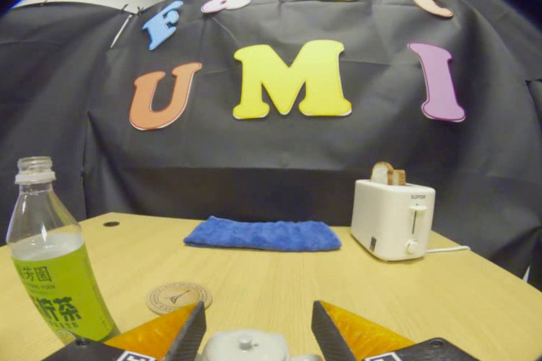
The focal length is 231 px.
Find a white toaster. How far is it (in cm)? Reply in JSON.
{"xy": [393, 218], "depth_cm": 37.5}
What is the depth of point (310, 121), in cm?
60.1
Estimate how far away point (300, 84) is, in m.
0.591
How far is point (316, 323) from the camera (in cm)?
12.8
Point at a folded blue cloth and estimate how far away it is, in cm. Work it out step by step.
Location: (263, 234)
Opposite edges: (192, 231), (338, 238)
Size in pixels = √((338 - 192)² + (238 - 231)²) = 146 px
True size ≈ 34.8 cm
Depth = focal length · true size / size in pixels = 231 · 34.8 / 146 = 55.1 cm
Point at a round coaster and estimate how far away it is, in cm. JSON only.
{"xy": [178, 297], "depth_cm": 27.5}
